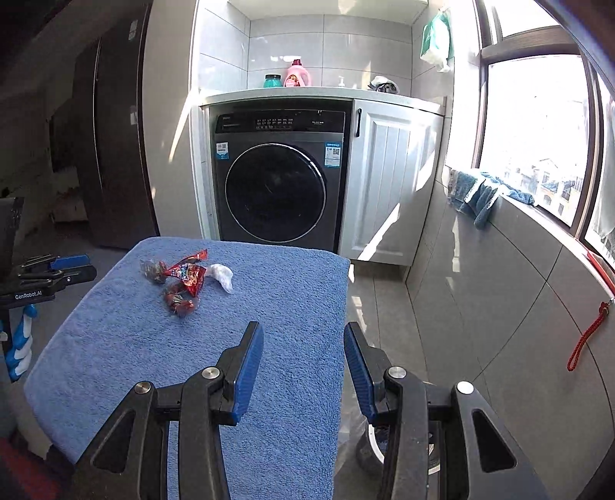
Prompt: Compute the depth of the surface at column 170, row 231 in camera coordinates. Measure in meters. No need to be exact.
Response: 1.20 meters

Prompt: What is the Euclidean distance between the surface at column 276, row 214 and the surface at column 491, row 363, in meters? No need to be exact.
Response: 1.04 meters

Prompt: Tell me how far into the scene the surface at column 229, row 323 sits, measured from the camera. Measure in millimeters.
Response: 382 millimeters

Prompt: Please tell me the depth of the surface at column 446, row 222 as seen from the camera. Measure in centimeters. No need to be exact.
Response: 81 centimeters

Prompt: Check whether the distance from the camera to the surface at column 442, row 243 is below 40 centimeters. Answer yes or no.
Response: No

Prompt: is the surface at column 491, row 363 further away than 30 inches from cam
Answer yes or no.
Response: No

